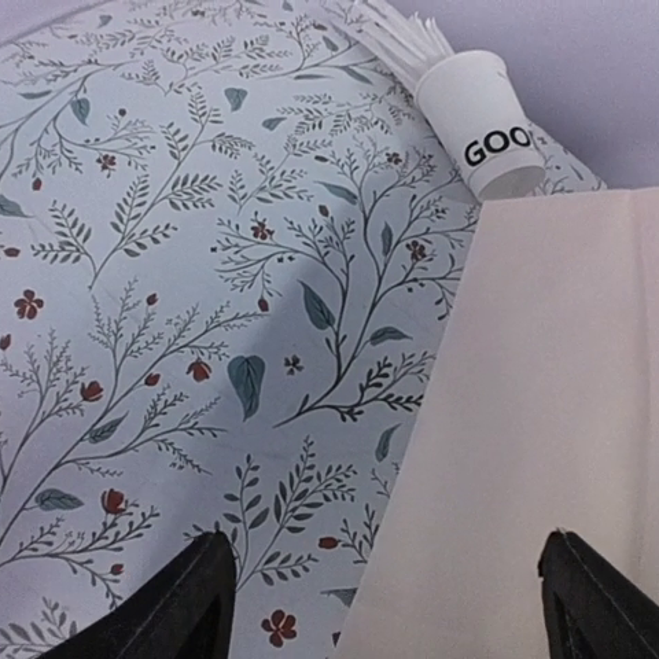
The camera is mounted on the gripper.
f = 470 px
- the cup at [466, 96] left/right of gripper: Right.
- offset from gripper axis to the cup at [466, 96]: Right by 6.0 cm, up by 10.3 cm.
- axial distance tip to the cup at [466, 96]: 31.7 cm.
